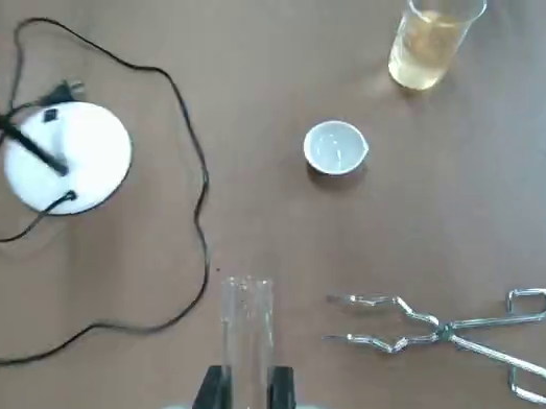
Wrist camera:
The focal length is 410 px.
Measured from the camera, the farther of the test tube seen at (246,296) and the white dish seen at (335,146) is the white dish.
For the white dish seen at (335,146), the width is 6.8 centimetres.
